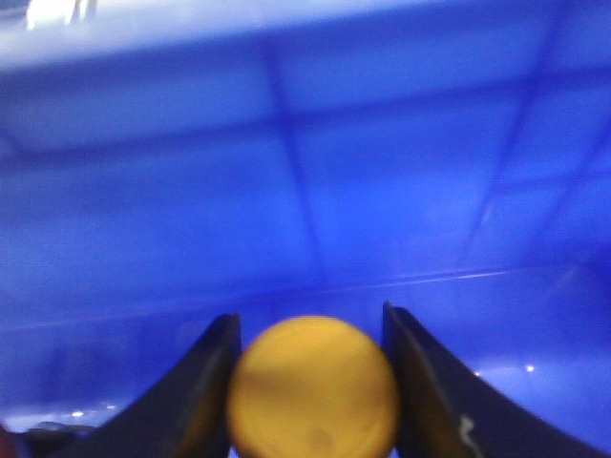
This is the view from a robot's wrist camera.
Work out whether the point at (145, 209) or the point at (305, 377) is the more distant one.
The point at (145, 209).
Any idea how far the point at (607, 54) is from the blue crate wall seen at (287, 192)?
3.9 inches.
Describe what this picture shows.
A blurry close-up shows a rounded orange-yellow object between two dark gripper fingers, in front of a blue, ribbed container-like surface.
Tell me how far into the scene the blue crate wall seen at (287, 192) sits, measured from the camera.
6.3 inches.
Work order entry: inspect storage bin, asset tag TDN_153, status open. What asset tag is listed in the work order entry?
The asset tag is TDN_153.
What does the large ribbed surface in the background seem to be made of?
It seems to be made of plastic.
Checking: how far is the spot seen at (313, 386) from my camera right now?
3.7 inches.
